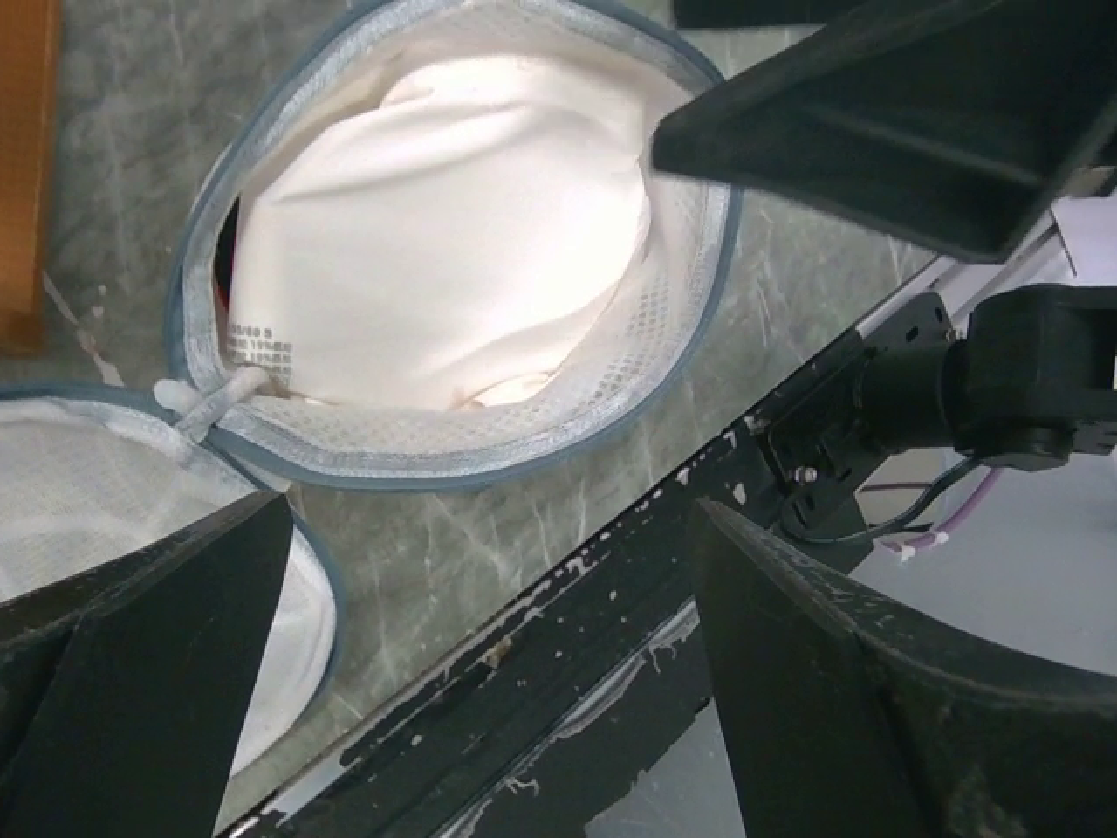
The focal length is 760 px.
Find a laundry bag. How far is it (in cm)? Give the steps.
Position in the image: (451, 261)
Edges: (182, 244), (732, 244)
Apparent size = 732 - 182 = 550 px
Actual size ~ 16.8 cm
Depth = focal length * actual size / apparent size = 760 * 16.8 / 550 = 23.2 cm
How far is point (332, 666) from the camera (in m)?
0.309
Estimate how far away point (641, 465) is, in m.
0.396
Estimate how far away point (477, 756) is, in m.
0.340
